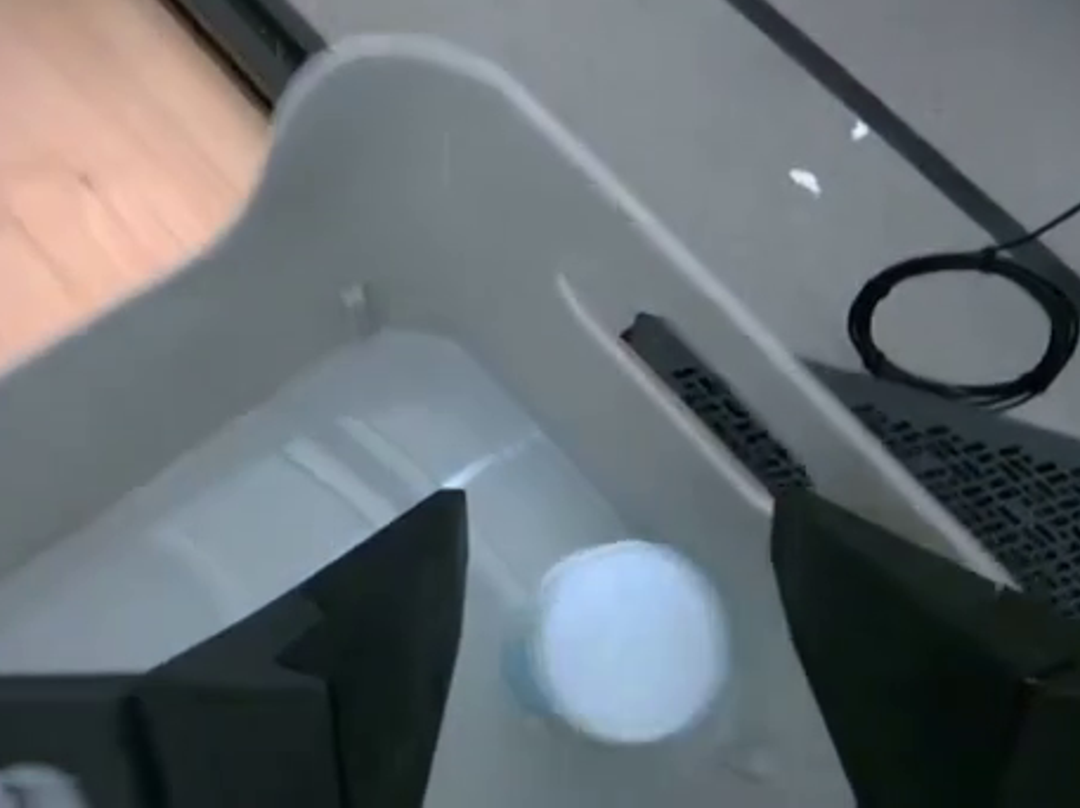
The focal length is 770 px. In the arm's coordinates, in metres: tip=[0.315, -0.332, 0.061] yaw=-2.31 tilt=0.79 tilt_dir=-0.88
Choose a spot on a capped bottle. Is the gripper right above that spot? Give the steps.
Capped bottle: at (617, 643)
Going straight down, the gripper lands at: (607, 527)
Offset right in the picture ≈ 0.000 m
Offset up in the picture ≈ -0.018 m
Picture right, in the arm's axes = (cos(yaw), sin(yaw)) = (cos(-2.31), sin(-2.31)) = (-0.674, -0.739)
Picture up, in the arm's axes = (-sin(yaw), cos(yaw)) = (0.739, -0.674)
Move = offset right × picture right + offset up × picture up = 0.000 × (-0.674, -0.739) + (-0.018) × (0.739, -0.674) = (-0.013, 0.012) m
Goal = tip + move = (0.315, -0.332) + (-0.013, 0.012) = (0.302, -0.320) m
Distance to move = √((-0.013)² + 0.012²) = 0.018 m
Lined up (within 0.02 m)? 0.018 < 0.02, so yes
